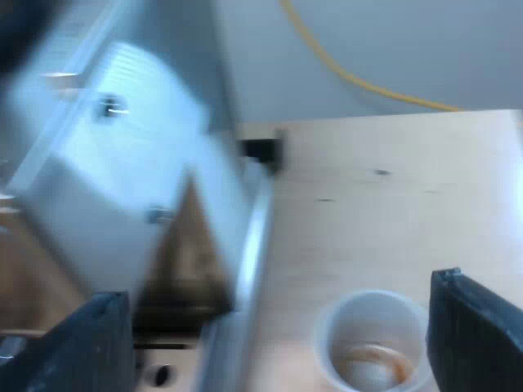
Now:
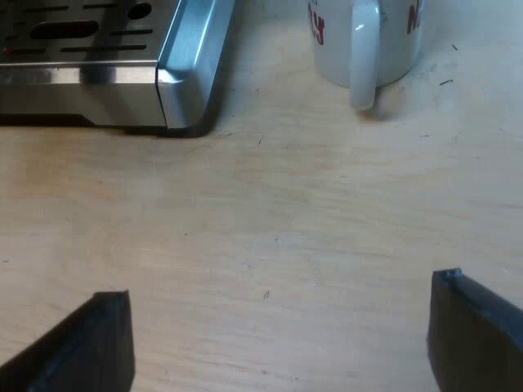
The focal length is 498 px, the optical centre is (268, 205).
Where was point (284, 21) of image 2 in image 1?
[300, 343]
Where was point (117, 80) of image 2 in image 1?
out of view
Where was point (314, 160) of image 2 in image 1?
out of view
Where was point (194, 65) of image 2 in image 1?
out of view
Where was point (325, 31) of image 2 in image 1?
out of view
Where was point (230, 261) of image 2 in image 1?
out of view
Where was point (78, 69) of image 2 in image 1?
out of view
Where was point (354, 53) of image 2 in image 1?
out of view
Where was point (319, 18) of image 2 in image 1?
out of view
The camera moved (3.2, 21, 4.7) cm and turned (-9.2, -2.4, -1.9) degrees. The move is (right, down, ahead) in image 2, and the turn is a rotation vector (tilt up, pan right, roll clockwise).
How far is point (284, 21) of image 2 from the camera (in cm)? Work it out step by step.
In image 1: (300, 343)
Lens distortion: small
With the camera's turn undone = (300, 343) rotated by (9.2, 2.4, 1.9) degrees = (317, 261)
Shift in y = 261 − 21 = 240 px
Pixels from centre = 261 − 205 = 56 px
Depth = (focal length × move down − pixels from centre × move ahead) ÷ shift = (498 × 21 − 56 × 4.7) ÷ 240 = (10458 − 263.2) ÷ 240 = 10194.8 ÷ 240 = 42.5 cm
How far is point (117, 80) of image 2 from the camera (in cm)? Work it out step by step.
In image 1: out of view, so can't triangulate
Estimated depth ≈ 33.8 cm
